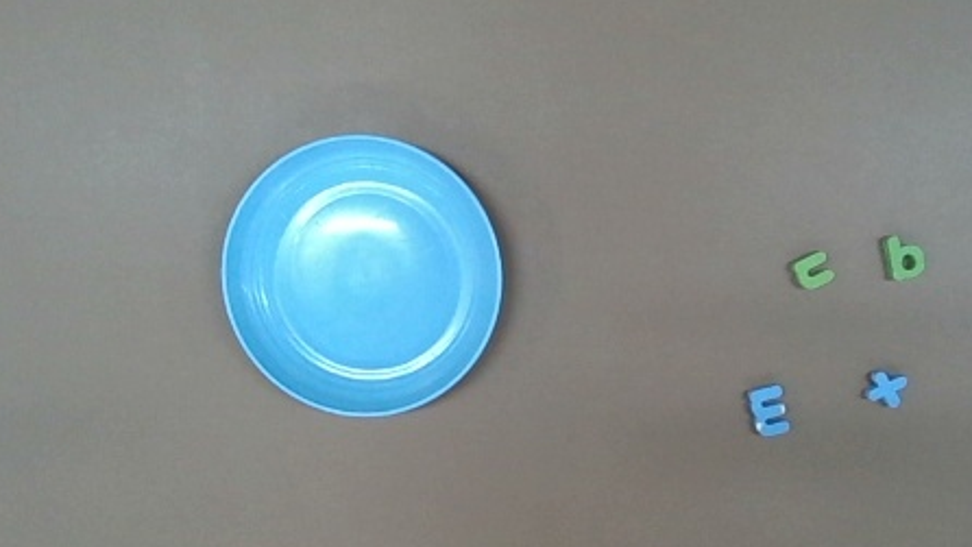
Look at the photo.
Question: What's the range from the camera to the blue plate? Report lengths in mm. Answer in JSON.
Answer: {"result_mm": 615}

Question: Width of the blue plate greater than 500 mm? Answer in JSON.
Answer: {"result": false}

